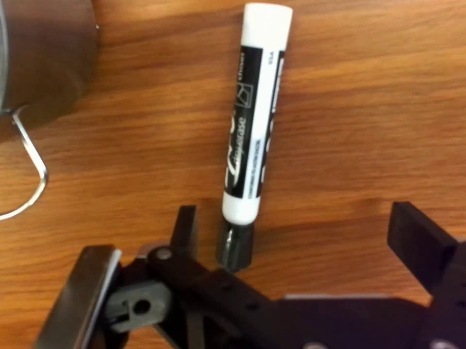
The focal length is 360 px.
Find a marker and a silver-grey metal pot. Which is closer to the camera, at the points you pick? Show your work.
Marker: at (266, 16), depth ≈ 13.4 cm
Silver-grey metal pot: at (9, 49), depth ≈ 9.4 cm
Comparison: 9.4 < 13.4
Answer: silver-grey metal pot
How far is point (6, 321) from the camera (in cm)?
21.7
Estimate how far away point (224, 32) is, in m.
0.151
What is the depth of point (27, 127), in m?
0.140
